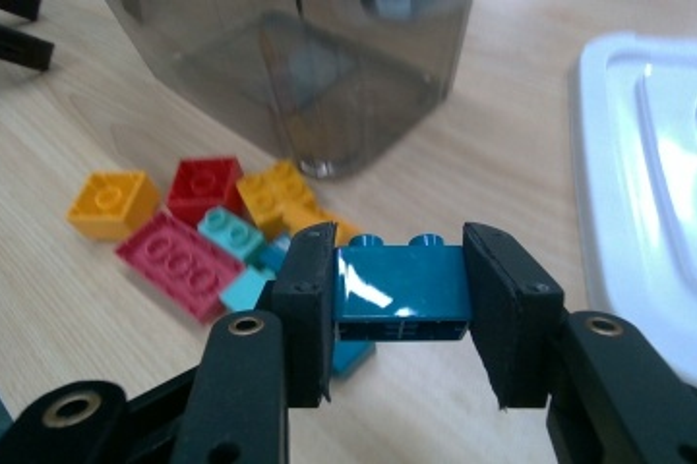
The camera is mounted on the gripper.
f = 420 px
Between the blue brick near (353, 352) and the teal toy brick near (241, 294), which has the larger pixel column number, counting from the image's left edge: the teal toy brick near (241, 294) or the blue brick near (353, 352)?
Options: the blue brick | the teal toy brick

the blue brick

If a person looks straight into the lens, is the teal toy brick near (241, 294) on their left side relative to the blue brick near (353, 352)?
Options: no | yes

no

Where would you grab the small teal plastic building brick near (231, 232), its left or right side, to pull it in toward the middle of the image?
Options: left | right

right

